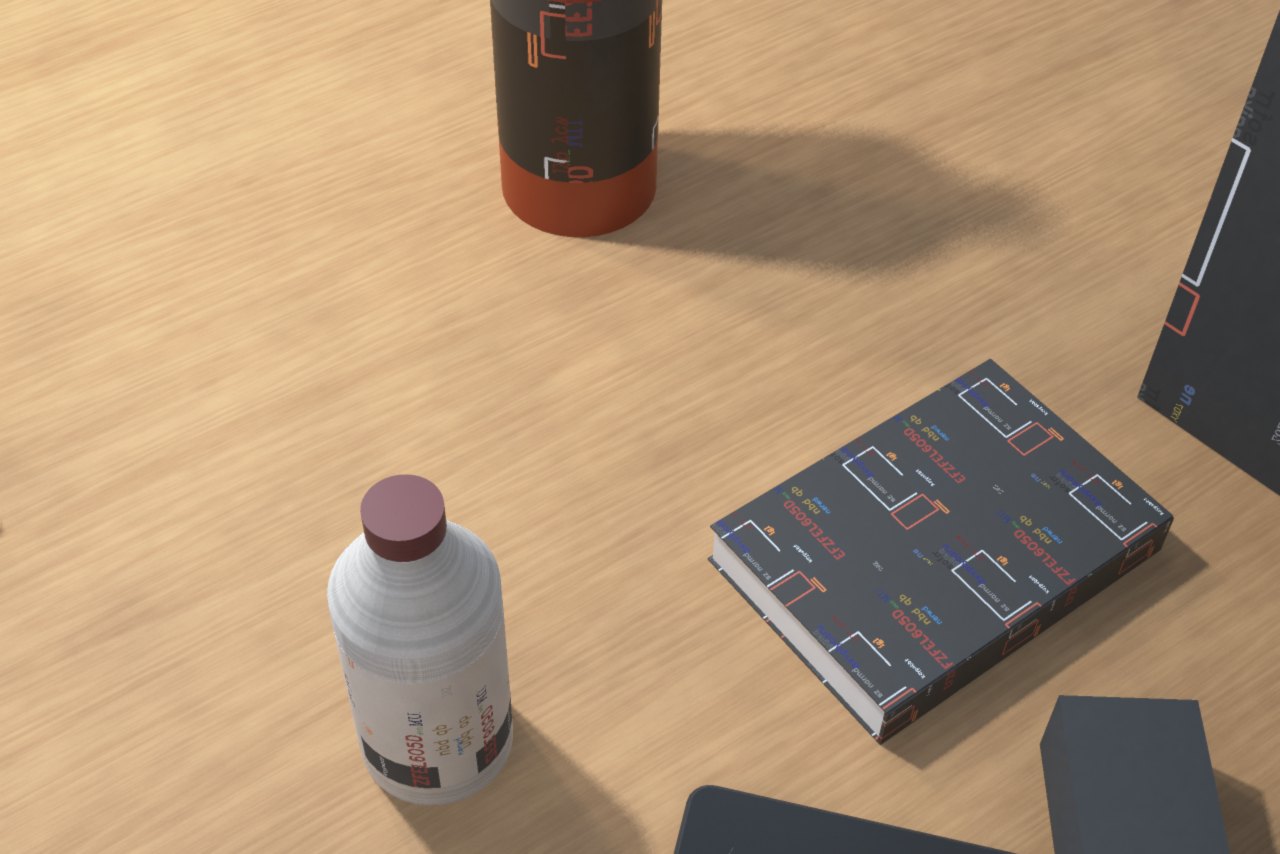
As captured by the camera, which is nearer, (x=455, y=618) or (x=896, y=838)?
(x=455, y=618)

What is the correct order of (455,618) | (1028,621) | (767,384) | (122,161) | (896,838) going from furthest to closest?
(122,161), (767,384), (1028,621), (896,838), (455,618)

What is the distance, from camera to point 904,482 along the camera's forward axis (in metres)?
0.791

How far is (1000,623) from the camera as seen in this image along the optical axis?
74.1cm

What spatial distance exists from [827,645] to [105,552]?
33.8 cm

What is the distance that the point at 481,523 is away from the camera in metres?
0.805

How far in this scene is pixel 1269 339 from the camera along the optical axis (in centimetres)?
77.5

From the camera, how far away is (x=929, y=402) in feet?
2.700

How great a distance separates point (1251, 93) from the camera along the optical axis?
0.711 meters

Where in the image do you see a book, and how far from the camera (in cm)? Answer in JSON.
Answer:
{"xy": [936, 546], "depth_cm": 76.7}

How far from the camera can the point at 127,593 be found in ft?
2.545

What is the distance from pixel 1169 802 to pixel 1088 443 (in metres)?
0.197

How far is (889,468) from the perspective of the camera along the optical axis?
796mm

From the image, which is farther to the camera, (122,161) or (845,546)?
(122,161)

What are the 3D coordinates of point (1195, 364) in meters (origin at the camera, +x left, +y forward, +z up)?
(-0.269, 0.818, 0.030)

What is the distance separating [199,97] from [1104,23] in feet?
1.840

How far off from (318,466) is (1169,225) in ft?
1.600

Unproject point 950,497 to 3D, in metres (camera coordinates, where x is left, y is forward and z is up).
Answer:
(-0.144, 0.786, -0.033)
